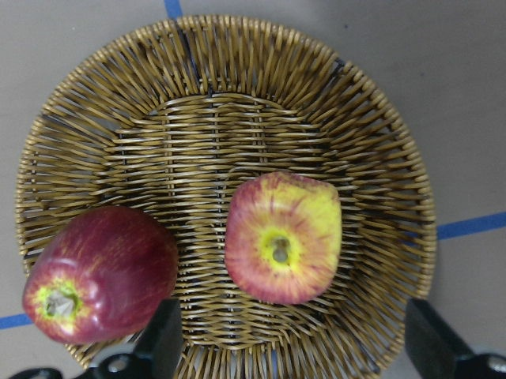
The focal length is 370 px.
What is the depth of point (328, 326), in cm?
24.3
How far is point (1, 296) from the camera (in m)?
0.288
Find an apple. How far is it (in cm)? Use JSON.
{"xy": [283, 232], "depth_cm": 17.7}
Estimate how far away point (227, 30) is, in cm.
19.7
